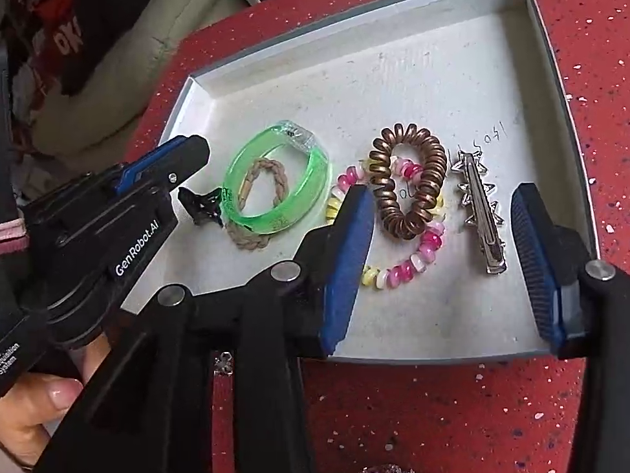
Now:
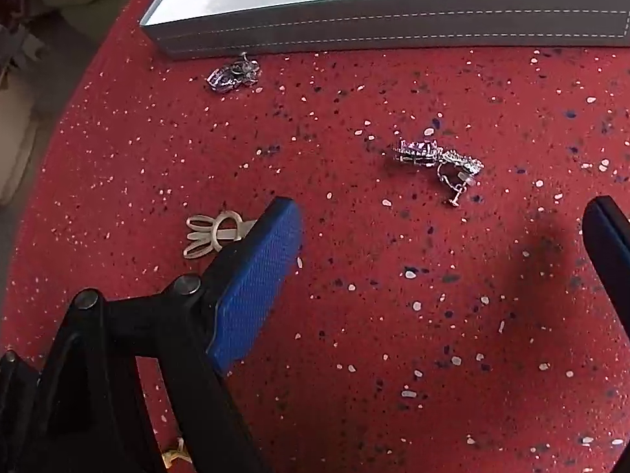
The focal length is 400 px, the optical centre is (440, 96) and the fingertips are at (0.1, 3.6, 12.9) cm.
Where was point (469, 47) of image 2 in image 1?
[414, 366]
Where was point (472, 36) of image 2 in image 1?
[416, 359]
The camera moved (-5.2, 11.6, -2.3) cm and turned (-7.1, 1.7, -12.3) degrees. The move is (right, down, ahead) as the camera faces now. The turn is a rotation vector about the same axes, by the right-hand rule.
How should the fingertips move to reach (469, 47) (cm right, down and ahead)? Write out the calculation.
Match in image 1: (414, 366)
Lens distortion: too large to triangulate
Depth by eye ≈ 18.3 cm
Right of the camera = (x − centre x) × depth ÷ focal length = (469 − 440) × 18.3 ÷ 400 = 1.3 cm
Down from the camera = (y − centre y) × depth ÷ focal length = (47 − 96) × 18.3 ÷ 400 = -2.2 cm
From the fingertips = (right, down, depth) − fingertips = (1.3, -2.2, 18.3) − (0.1, 3.6, 12.9) = (1.2, -5.8, 5.4) cm
Would closing now pinch that exact spot? no
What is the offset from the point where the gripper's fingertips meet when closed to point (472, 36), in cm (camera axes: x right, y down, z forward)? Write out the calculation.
Match in image 1: (416, 359)
Lens distortion: too large to triangulate
Depth by eye ≈ 17.5 cm
Right of the camera = (x − centre x) × depth ÷ focal length = (472 − 440) × 17.5 ÷ 400 = 1.4 cm
Down from the camera = (y − centre y) × depth ÷ focal length = (36 − 96) × 17.5 ÷ 400 = -2.6 cm
From the fingertips = (right, down, depth) − fingertips = (1.4, -2.6, 17.5) − (0.1, 3.6, 12.9) = (1.3, -6.2, 4.6) cm
Would closing now pinch that exact spot? no
